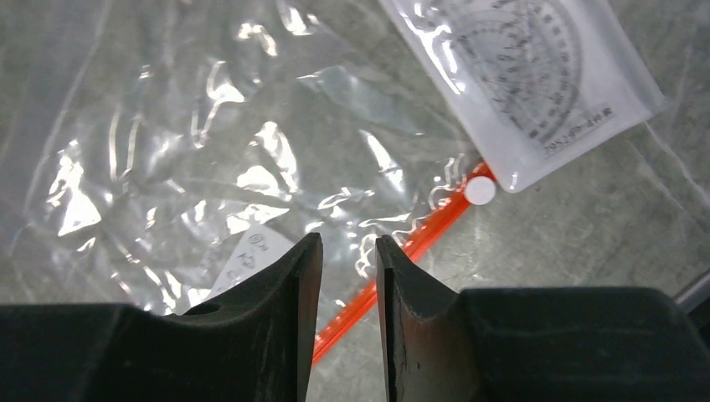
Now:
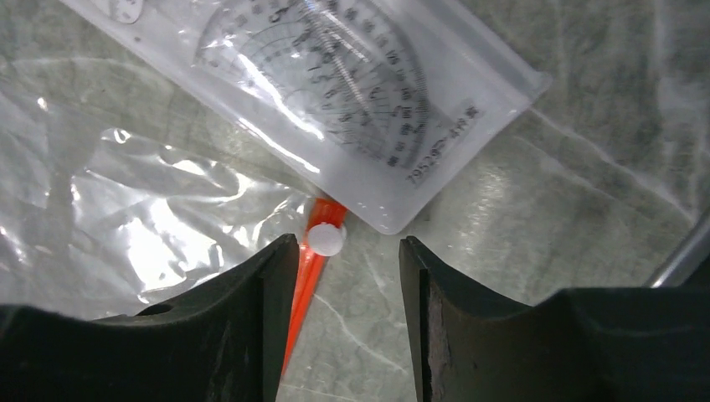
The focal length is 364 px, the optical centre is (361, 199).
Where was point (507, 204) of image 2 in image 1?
[602, 193]
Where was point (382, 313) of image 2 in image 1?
[468, 264]
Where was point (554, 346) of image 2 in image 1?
on the gripper
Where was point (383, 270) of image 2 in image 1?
[486, 225]
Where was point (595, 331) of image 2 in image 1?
on the gripper
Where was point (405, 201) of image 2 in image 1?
[532, 168]
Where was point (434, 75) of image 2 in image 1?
[589, 78]
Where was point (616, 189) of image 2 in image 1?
[686, 202]
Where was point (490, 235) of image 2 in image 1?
[581, 215]
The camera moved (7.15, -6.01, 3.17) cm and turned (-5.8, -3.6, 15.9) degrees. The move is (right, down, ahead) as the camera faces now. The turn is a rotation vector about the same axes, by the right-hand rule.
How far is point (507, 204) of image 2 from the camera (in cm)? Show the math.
Same point in image 1: (602, 193)
Lens distortion: small
Corrected for the turn = (602, 193) rotated by (5.8, 3.6, -15.9) degrees = (624, 82)
Shift in y = 82 − 204 = -122 px
Pixels from centre = 82 − 199 = -117 px
Depth = (focal length × move down − pixels from centre × move ahead) / shift = (364 × (-6.01) − (-117) × 3.17) / (-122) = (-2187.64 − (-370.89)) / (-122) = -1816.75 / (-122) = 14.9 cm
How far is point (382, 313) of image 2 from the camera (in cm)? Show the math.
Same point in image 1: (468, 264)
Lens distortion: small
Corrected for the turn = (468, 264) rotated by (5.8, 3.6, -15.9) degrees = (501, 193)
Shift in y = 193 − 313 = -120 px
Pixels from centre = 193 − 199 = -6 px
Depth = (focal length × move down − pixels from centre × move ahead) / shift = (364 × (-6.01) − (-6) × 3.17) / (-120) = (-2187.64 − (-19.02)) / (-120) = -2168.62 / (-120) = 18.1 cm
